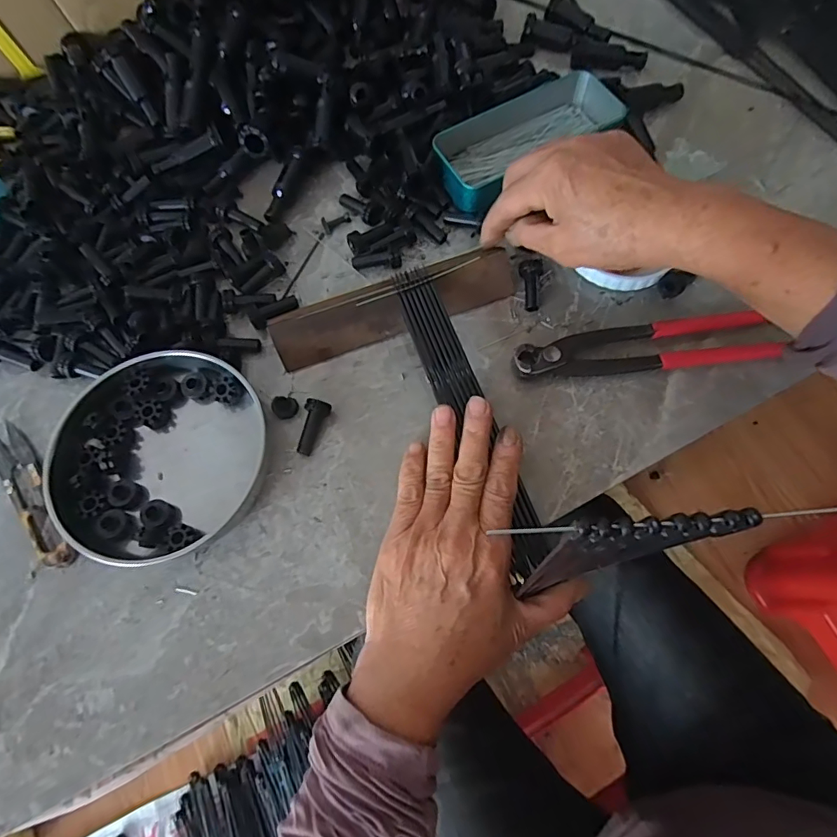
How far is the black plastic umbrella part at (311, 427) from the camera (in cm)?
34.0
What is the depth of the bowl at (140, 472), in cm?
33.0
